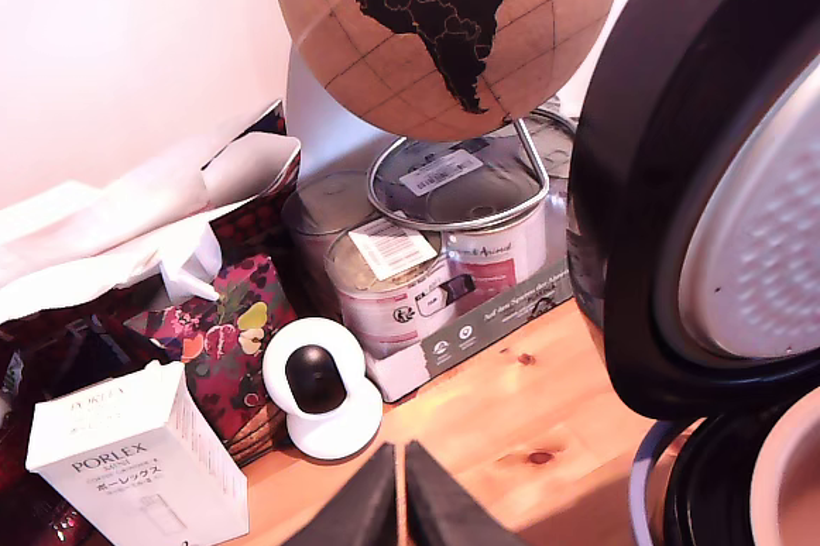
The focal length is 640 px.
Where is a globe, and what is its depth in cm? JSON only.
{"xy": [432, 57], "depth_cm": 39.6}
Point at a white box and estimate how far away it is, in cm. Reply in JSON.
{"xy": [124, 447], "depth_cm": 41.3}
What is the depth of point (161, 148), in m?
0.579
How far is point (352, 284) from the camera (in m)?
0.510
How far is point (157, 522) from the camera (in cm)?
46.6
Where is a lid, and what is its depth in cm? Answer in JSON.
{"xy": [329, 205], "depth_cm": 57.5}
